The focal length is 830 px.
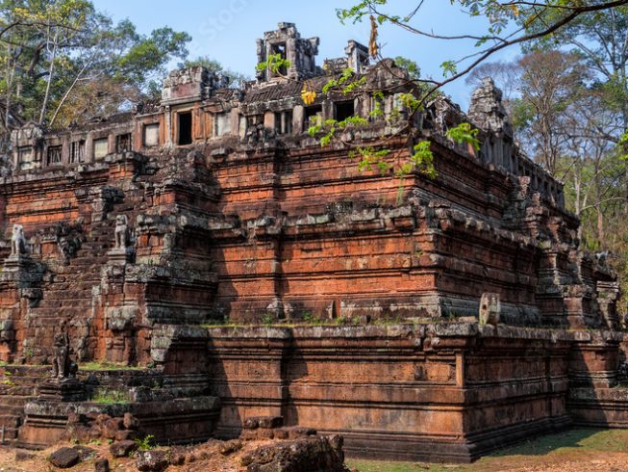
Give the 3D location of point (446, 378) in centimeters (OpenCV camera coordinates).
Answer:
(243, 260, 1555)

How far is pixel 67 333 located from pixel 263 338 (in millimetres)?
4535

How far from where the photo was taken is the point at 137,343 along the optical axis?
54.9 ft

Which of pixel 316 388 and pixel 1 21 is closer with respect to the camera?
pixel 1 21

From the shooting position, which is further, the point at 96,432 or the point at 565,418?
the point at 565,418

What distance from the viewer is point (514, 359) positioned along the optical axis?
1809 cm

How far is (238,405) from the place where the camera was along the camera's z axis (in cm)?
1681

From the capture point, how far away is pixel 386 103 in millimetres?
20810

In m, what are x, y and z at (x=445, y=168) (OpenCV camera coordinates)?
(3.31, -1.71, 21.36)

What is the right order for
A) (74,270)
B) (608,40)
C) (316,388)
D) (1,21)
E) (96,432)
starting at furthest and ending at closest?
(608,40) → (74,270) → (316,388) → (96,432) → (1,21)

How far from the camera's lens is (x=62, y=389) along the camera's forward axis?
14.7 metres

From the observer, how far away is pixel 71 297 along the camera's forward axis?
18862 millimetres

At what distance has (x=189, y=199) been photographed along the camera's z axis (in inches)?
791

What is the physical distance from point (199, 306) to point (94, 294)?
7.67 feet

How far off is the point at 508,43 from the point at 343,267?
1016cm

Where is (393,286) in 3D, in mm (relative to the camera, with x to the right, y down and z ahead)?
(1661, 1055, 17622)

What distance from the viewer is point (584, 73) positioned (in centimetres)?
4692

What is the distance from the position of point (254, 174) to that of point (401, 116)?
3.88 meters

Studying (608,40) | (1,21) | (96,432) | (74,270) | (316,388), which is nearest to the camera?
(1,21)

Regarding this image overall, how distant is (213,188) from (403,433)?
8.30 m

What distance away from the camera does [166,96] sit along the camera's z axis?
23832mm

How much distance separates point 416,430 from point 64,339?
6.75m
